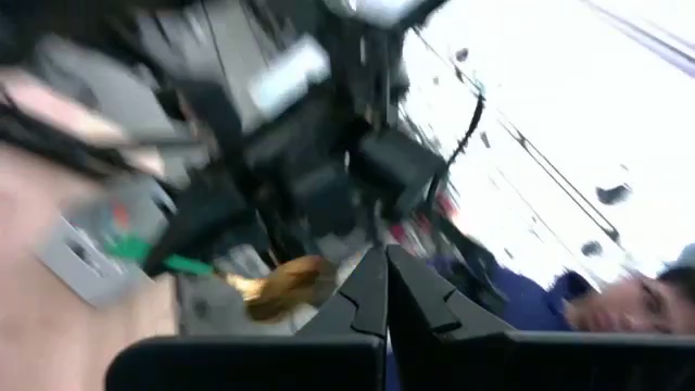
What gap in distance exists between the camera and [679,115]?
115.63 inches

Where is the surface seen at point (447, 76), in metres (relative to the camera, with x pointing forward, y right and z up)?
(4.415, 1.224, 1.542)

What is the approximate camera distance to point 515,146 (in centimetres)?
386.8

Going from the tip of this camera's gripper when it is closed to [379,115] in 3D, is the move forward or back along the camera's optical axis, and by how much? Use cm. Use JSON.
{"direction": "forward", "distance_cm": 17.6}

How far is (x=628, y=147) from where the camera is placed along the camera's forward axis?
10.388 ft

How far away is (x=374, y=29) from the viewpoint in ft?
0.907

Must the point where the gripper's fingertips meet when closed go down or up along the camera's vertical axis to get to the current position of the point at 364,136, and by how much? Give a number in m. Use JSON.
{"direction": "up", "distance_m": 0.069}

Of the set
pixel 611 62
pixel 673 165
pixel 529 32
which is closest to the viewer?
pixel 673 165

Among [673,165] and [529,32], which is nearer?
[673,165]

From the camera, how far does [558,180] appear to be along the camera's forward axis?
3.562m

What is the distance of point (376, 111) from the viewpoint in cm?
28.4

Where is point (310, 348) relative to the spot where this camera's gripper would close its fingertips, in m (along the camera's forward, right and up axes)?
(-0.074, -0.014, 0.004)

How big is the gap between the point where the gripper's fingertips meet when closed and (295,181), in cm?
13.9

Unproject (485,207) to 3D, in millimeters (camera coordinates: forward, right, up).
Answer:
(4051, 1560, -103)

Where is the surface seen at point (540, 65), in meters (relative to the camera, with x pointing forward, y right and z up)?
(3.658, 1.988, 1.398)

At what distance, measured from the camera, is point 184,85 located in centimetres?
21.6

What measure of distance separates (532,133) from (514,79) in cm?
63.3

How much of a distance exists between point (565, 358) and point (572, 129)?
13.576ft

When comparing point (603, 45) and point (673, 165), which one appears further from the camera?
point (603, 45)

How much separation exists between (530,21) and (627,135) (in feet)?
5.068

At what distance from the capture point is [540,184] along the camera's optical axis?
369.2 cm

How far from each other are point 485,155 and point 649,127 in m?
1.478

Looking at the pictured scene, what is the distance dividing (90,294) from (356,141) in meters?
0.444

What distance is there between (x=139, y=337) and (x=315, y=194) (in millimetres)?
448

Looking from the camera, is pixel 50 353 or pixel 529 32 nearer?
pixel 50 353

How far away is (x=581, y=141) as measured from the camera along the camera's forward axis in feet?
11.236

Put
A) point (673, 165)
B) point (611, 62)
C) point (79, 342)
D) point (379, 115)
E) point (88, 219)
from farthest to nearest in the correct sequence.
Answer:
1. point (611, 62)
2. point (673, 165)
3. point (88, 219)
4. point (79, 342)
5. point (379, 115)
